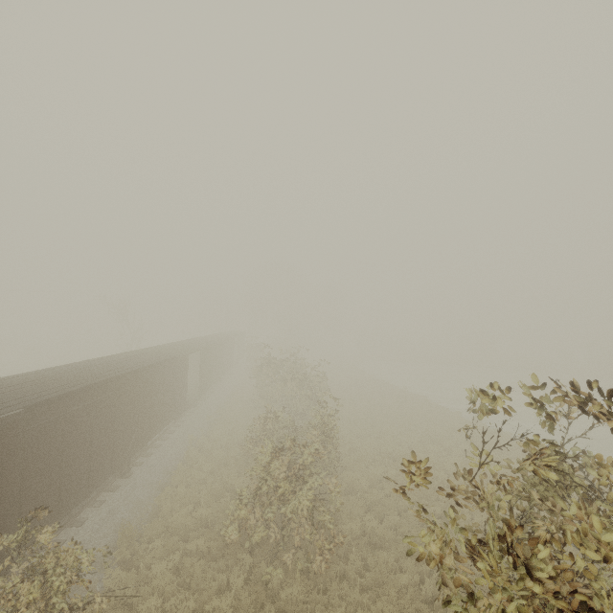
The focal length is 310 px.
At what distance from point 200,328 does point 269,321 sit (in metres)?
18.2

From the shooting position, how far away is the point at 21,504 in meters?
7.39

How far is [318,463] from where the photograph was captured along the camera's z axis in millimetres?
13156

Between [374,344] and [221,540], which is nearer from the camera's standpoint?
[221,540]

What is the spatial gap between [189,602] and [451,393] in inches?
1354

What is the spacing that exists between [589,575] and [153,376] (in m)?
15.4

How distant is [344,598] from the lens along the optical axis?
26.5 feet

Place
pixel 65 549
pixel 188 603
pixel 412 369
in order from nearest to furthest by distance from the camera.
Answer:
1. pixel 65 549
2. pixel 188 603
3. pixel 412 369

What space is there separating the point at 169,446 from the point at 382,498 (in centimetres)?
1138

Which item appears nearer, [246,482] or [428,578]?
[428,578]

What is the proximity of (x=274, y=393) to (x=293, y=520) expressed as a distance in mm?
12903

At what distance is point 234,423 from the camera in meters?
21.7

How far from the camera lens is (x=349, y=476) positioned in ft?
45.9

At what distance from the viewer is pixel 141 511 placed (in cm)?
1139

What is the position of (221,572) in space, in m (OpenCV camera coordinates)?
(-2.56, 8.04, 9.27)

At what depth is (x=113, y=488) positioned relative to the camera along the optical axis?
12.4m

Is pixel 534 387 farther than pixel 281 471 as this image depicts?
No

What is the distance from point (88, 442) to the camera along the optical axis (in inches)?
391

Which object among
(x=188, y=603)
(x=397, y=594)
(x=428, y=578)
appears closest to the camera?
(x=188, y=603)
